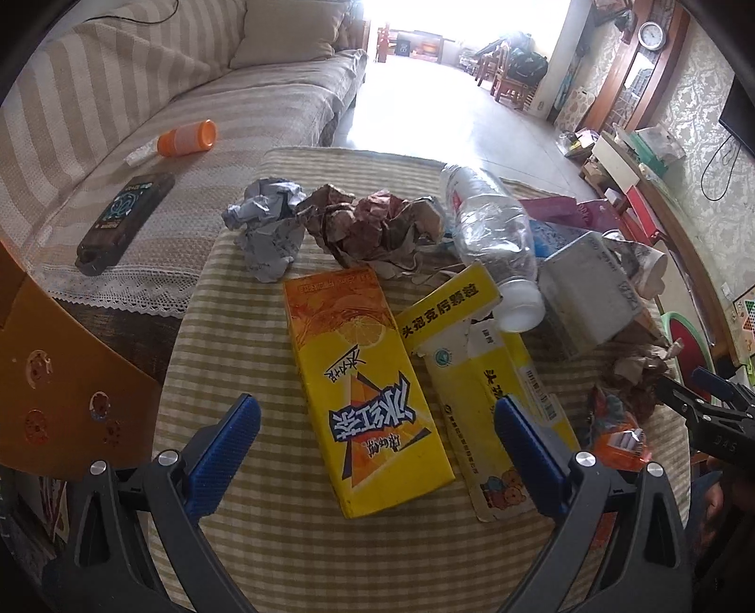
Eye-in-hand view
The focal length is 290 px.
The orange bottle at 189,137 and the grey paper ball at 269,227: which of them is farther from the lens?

orange bottle

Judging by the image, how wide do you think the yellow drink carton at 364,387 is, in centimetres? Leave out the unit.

5

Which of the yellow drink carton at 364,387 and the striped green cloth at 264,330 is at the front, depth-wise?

yellow drink carton

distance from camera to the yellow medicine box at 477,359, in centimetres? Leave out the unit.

16

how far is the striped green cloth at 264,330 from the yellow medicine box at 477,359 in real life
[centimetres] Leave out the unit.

14

